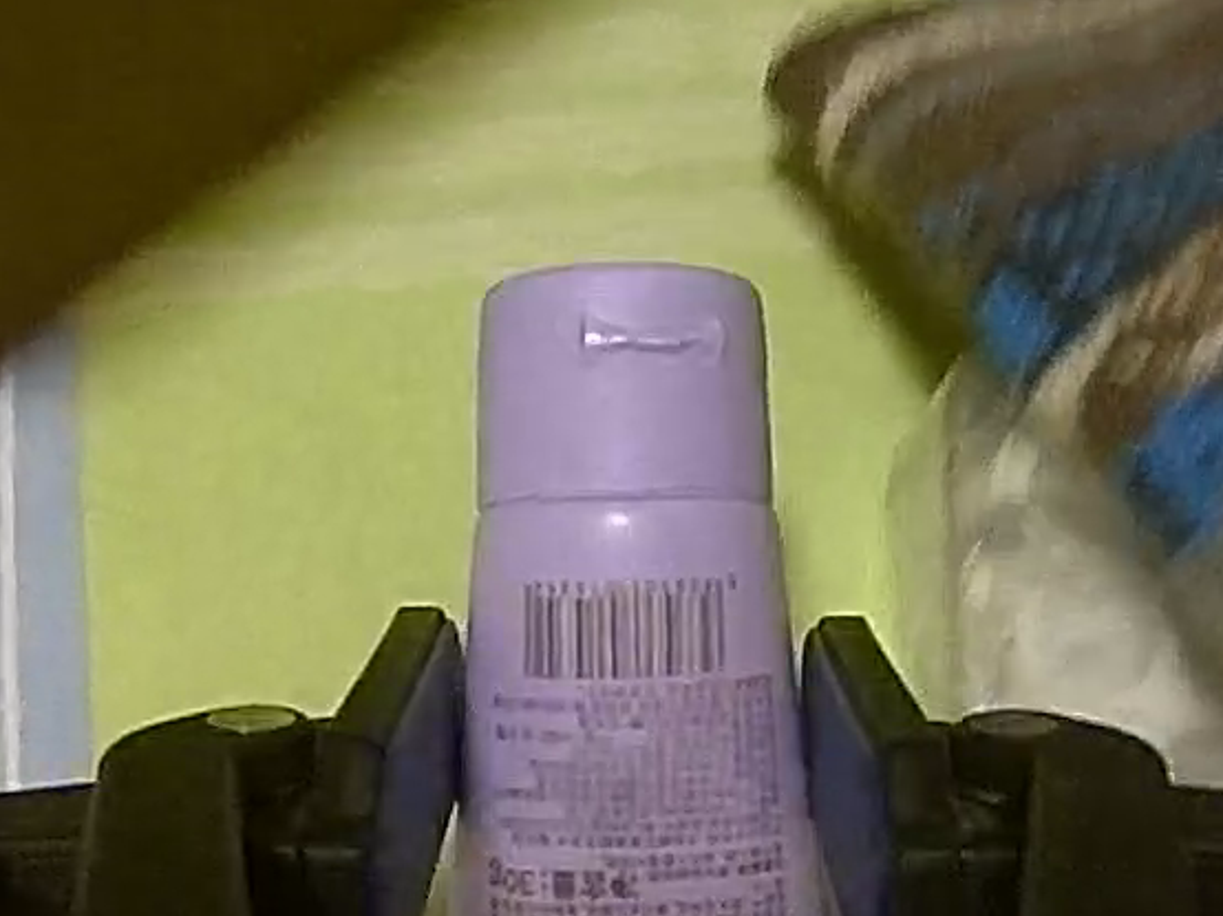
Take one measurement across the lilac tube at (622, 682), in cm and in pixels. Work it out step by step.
Real span ≈ 2.7 cm
Edge pixels: (469, 682), (791, 682)
Span in the image = 791 - 469 = 322 px
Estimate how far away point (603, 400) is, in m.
0.145
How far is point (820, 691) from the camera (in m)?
0.132
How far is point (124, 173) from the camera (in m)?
0.221
